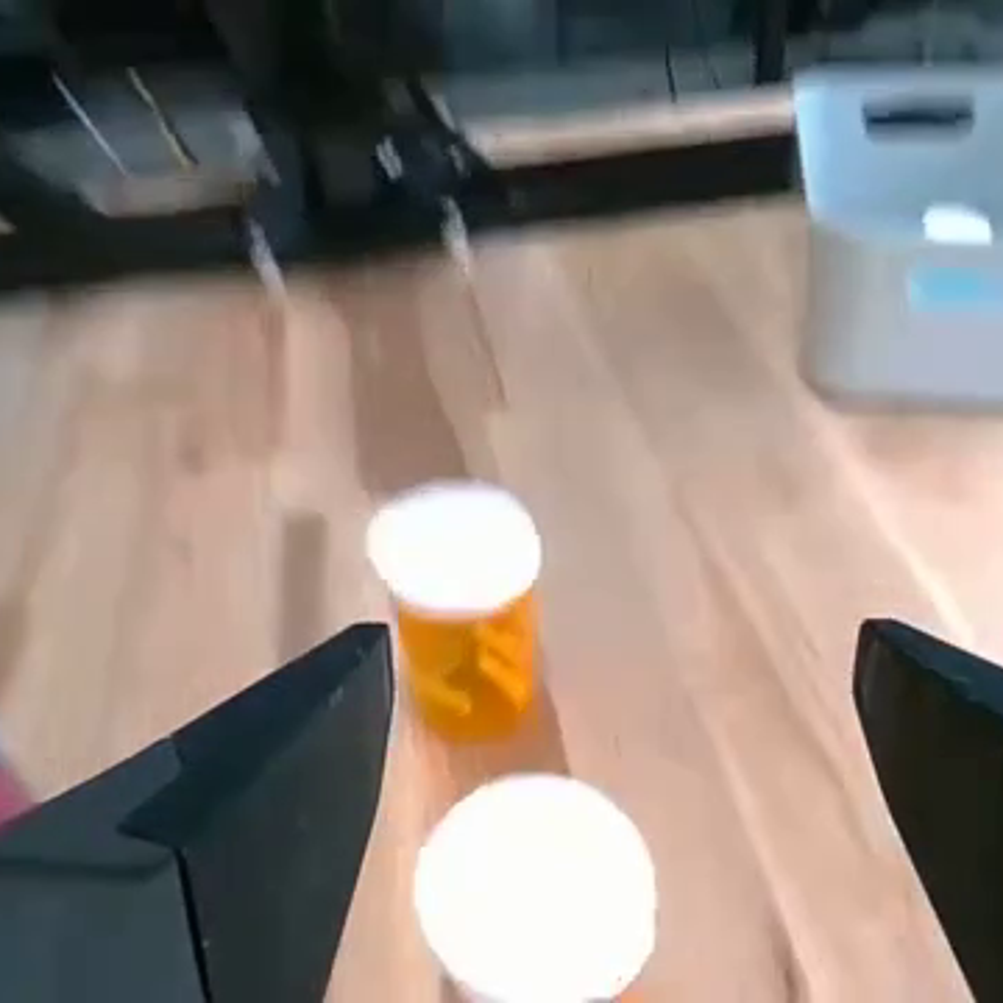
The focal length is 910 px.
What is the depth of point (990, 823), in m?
0.079
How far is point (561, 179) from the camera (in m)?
0.559
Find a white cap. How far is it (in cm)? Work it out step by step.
Position in the image: (536, 873)
Edge pixels: (416, 888), (656, 888)
Apparent size = 656 − 416 = 240 px
Real size ≈ 4.6 cm
Distance = focal length × real size ÷ apparent size = 910 × 4.6 ÷ 240 = 17.4 cm
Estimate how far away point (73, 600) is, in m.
0.327
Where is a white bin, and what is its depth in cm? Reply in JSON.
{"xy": [951, 321], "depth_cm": 35.9}
